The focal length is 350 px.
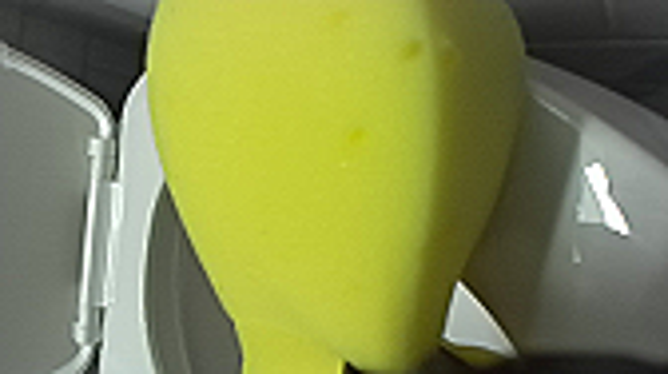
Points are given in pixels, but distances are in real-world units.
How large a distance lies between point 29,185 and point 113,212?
0.265ft

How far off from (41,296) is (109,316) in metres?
0.068

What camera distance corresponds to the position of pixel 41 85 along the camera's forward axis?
1.083ft

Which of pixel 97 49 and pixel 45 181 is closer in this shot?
pixel 45 181

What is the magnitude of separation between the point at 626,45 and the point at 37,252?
48.4 cm

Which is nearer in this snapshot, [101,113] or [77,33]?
[101,113]

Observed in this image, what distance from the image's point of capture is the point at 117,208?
34.5 cm

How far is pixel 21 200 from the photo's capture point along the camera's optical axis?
33.3cm

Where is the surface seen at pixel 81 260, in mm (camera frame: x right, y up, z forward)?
(-249, -72, 354)

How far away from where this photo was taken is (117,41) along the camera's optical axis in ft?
1.797

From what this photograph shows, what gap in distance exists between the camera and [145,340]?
1.021 feet

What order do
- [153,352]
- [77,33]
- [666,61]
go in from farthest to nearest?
[77,33] > [153,352] > [666,61]

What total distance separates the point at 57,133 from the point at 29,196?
0.220 feet

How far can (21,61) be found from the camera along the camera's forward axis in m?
0.323

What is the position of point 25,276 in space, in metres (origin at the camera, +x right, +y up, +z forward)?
(-0.287, -0.083, 0.331)

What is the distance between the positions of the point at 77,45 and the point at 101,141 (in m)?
0.273

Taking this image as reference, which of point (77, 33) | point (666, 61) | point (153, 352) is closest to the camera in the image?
point (666, 61)

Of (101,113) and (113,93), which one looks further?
(113,93)

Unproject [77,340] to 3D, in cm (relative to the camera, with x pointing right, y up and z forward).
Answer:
(-24.8, -15.1, 34.6)

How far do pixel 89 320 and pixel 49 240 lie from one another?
0.291 ft

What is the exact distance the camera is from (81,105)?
34.3cm

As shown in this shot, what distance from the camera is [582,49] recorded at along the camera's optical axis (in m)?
0.193

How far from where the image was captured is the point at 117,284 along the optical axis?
34.0cm
